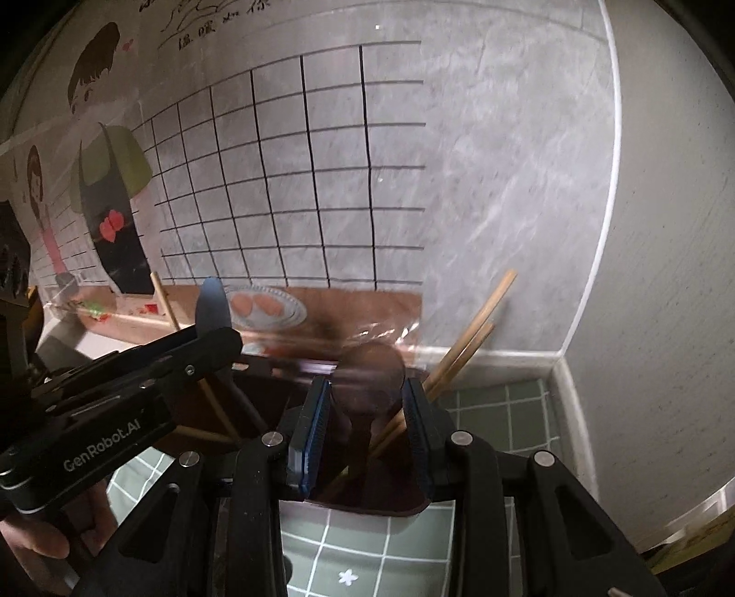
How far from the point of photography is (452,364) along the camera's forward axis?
0.493 feet

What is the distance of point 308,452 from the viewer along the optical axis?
74 mm

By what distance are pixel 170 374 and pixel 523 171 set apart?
0.23m

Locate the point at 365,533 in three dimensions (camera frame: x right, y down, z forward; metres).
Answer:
(-0.001, 0.175, 0.174)

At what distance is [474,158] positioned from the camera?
0.514 feet

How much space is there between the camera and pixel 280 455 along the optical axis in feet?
0.23

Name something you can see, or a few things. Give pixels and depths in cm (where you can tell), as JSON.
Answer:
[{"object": "white baseboard", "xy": [506, 358], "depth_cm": 24.6}, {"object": "blue spoon", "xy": [212, 306], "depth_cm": 14.6}, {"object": "green checked mat", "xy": [501, 409], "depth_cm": 23.5}, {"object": "blurred brown spoon", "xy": [368, 372]}]

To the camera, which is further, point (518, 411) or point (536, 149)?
point (518, 411)

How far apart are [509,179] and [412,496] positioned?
200 millimetres

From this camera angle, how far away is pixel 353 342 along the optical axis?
0.884ft

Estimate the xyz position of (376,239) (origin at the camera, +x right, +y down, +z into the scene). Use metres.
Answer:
(0.007, -0.055, 0.208)

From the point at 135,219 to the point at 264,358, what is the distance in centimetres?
24.6

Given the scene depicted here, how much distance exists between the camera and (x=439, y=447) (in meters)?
0.07

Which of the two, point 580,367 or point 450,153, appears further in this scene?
point 580,367

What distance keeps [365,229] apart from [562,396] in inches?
8.84

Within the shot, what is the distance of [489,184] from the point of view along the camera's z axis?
0.540ft

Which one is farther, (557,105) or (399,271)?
(399,271)

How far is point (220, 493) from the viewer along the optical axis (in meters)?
0.06
